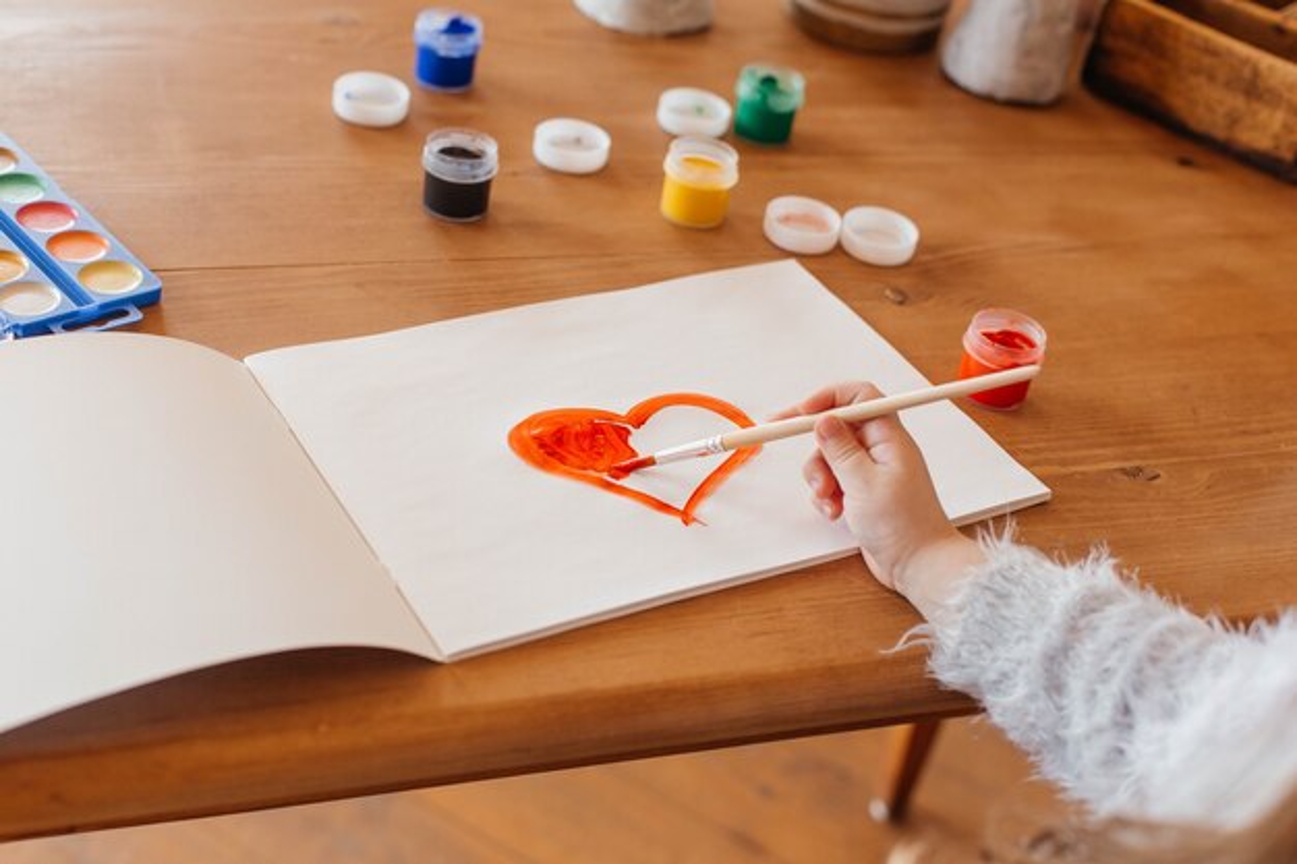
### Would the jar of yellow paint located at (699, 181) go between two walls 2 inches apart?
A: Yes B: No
A: Yes

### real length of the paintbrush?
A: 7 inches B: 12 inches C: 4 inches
A: 7 inches

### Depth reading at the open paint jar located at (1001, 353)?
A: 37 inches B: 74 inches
A: 37 inches

